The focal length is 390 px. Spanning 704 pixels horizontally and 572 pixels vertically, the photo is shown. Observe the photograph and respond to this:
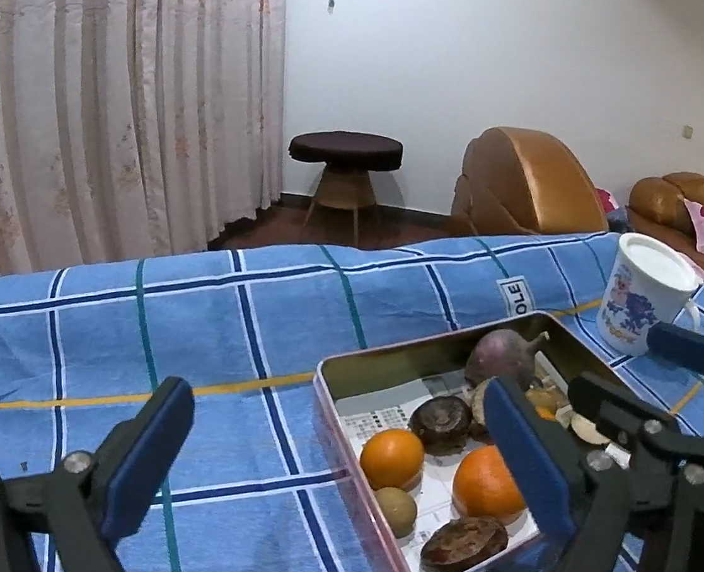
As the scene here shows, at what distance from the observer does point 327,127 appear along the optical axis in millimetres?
2282

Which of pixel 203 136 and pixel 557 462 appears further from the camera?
pixel 203 136

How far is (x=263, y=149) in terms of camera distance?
2.09 metres

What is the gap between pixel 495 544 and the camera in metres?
0.14

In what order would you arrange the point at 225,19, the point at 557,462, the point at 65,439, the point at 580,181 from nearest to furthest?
the point at 557,462 < the point at 65,439 < the point at 580,181 < the point at 225,19

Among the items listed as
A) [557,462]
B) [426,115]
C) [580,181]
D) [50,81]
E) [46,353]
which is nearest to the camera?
[557,462]

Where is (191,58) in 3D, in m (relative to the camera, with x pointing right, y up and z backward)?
(-0.645, 0.922, -1.264)

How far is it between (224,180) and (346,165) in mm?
628

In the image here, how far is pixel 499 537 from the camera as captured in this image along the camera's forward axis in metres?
0.14

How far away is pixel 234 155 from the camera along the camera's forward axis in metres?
1.83

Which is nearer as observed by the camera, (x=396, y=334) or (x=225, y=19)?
(x=396, y=334)

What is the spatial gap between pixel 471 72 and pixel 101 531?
2486 mm

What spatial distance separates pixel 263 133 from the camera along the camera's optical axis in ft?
6.67

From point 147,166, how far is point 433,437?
134.0 centimetres

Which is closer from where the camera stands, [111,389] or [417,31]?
[111,389]

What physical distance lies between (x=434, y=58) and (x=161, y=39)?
158.7 centimetres

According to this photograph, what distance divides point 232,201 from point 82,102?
1123 millimetres

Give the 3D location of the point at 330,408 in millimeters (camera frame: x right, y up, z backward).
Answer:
(-11, -65, -196)

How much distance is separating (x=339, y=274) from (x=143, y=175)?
1198mm

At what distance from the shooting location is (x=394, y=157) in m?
1.87

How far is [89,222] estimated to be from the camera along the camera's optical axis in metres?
1.00

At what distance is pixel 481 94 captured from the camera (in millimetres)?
2055

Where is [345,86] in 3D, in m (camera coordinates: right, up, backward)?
(-0.031, 1.224, -2.145)
